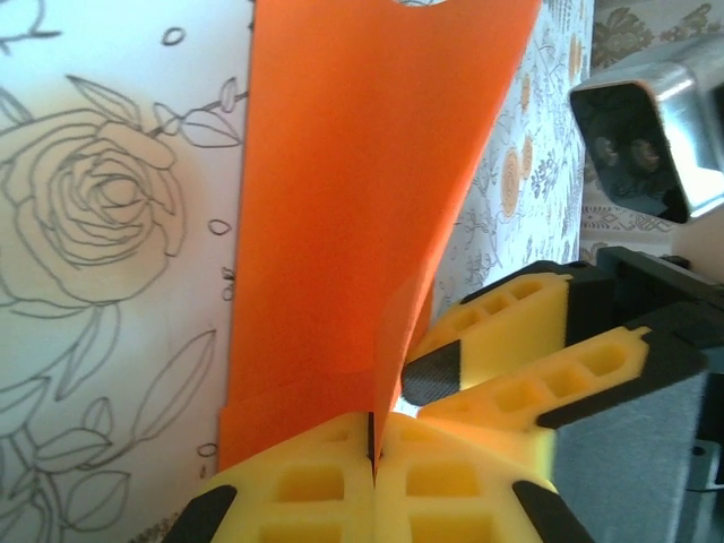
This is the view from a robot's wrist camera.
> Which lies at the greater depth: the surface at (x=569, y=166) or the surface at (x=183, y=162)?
the surface at (x=569, y=166)
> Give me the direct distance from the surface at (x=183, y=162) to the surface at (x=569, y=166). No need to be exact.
437 millimeters
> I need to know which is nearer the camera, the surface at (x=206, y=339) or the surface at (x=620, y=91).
the surface at (x=206, y=339)
